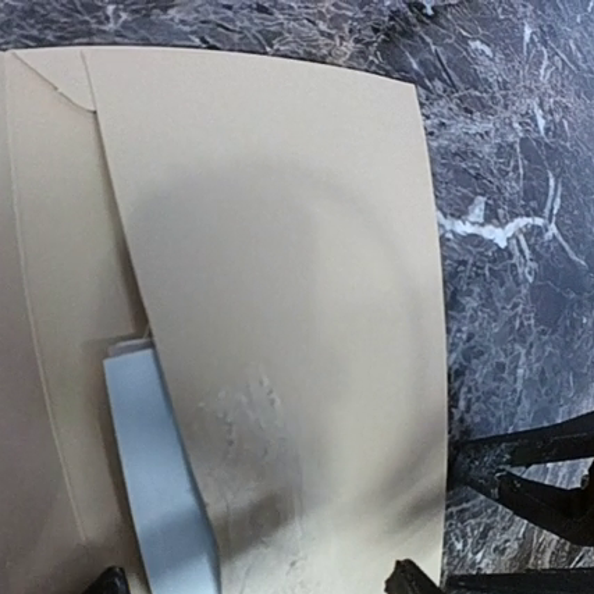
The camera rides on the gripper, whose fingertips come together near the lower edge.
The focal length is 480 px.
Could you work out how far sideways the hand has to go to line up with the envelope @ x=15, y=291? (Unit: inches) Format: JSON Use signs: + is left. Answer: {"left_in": 1.8}
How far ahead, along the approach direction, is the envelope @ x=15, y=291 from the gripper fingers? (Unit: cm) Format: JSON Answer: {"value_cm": 1.6}
